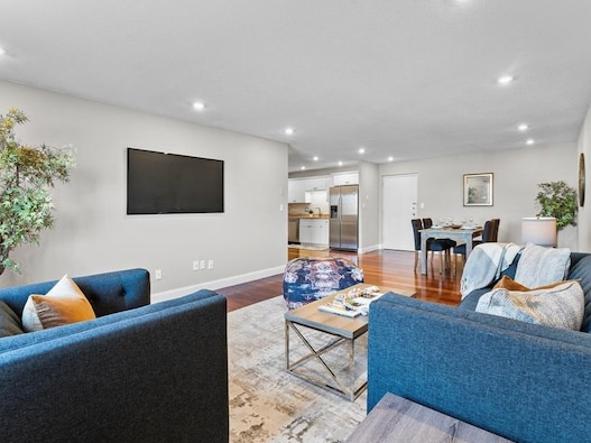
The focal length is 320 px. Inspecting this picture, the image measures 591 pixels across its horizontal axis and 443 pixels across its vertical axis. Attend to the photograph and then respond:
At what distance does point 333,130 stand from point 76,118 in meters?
3.18

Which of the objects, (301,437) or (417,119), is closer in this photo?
(301,437)

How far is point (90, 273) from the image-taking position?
3.44m

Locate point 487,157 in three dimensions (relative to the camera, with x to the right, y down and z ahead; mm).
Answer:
(4128, -1374, 6668)

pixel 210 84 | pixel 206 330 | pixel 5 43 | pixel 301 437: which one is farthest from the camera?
pixel 210 84

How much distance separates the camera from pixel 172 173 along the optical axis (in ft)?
13.3

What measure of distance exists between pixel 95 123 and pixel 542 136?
257 inches

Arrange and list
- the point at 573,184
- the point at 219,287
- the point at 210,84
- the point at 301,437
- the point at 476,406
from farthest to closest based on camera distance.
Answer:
the point at 573,184 > the point at 219,287 > the point at 210,84 > the point at 301,437 > the point at 476,406

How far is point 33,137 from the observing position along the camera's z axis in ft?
10.1

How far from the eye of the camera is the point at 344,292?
8.79 feet

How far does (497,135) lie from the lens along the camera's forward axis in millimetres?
5045

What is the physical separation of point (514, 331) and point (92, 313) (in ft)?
5.71

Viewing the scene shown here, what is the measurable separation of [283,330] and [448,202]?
5.74 m

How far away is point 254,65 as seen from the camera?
2630mm

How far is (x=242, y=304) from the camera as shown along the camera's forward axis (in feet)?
12.6

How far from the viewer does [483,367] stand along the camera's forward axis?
0.93 metres

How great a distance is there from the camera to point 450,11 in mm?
1895

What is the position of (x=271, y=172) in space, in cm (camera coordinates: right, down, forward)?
(-39, -84, 541)

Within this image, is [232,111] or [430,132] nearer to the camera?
[232,111]

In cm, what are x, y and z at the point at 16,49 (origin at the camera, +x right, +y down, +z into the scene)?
(-205, -127, 240)

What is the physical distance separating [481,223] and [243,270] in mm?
5245

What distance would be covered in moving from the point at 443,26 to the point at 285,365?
2.59 metres

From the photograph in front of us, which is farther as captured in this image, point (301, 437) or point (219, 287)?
point (219, 287)
